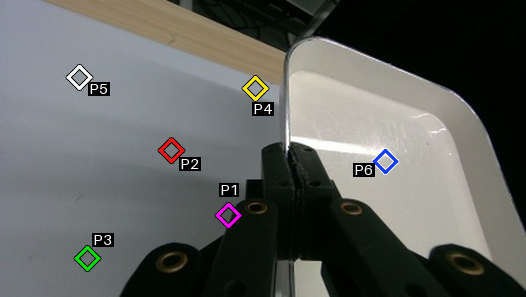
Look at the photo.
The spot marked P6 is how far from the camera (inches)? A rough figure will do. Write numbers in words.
six inches
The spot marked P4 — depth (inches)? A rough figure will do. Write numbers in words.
eleven inches
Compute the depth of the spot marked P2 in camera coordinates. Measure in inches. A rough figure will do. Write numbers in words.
seven inches
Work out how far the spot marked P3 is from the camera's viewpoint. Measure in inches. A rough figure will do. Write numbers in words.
five inches
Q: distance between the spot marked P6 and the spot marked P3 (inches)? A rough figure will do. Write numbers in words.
seven inches
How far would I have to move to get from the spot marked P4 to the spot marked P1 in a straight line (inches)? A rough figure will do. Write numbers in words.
five inches
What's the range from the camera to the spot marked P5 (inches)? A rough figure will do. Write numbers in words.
seven inches
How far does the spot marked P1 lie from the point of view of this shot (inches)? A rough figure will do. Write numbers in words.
seven inches
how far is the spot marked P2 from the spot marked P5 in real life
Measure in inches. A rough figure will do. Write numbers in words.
three inches
